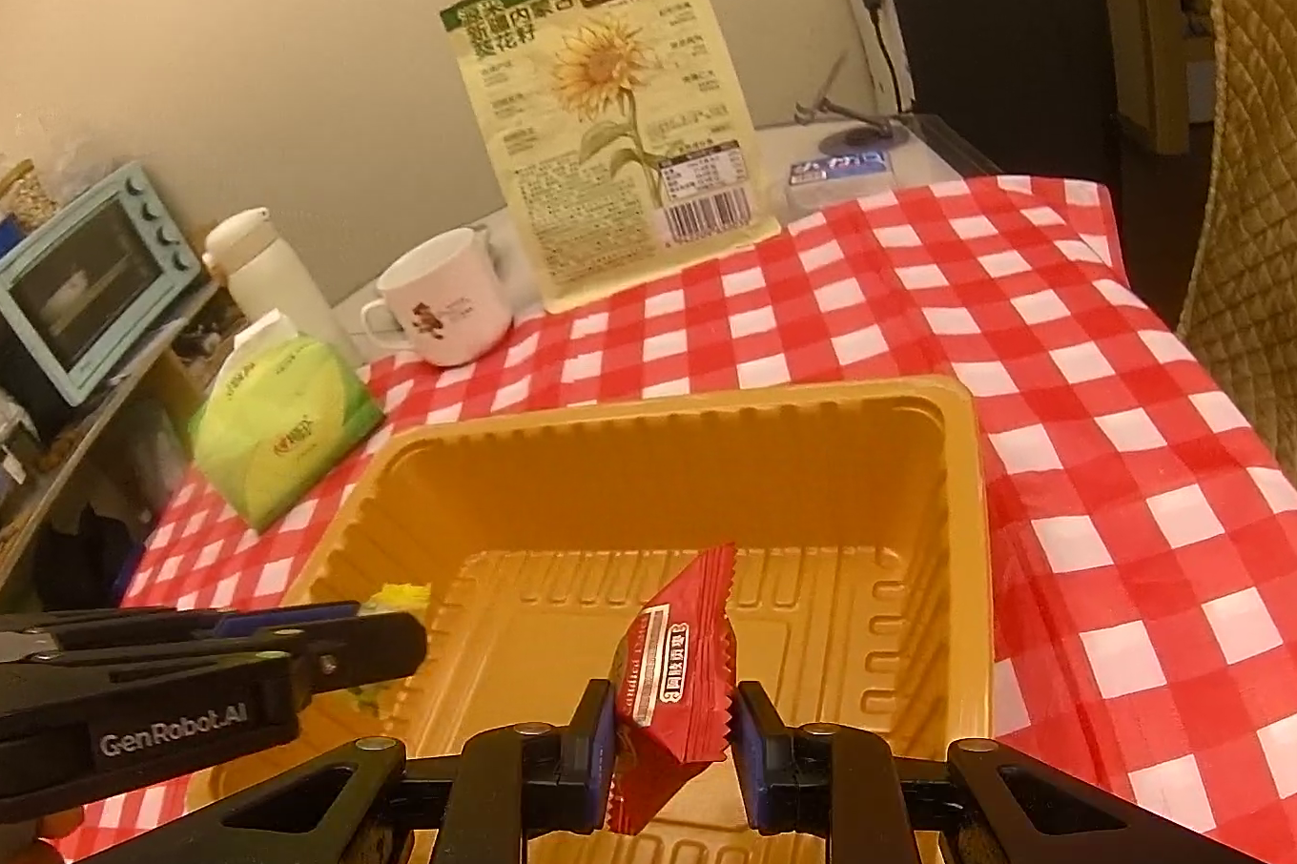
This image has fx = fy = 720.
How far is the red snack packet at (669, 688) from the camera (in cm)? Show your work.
Real size: about 2.1 cm
Endpoints: (617, 688), (732, 689)
Size in the image = sqrt((732 - 617)^2 + (689 - 688)^2) = 115 px
Distance = focal length * real size / size in the image = 720 * 2.1 / 115 = 13.1 cm
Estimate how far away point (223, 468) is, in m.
0.426
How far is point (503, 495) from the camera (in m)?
0.332
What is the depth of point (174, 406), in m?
1.029
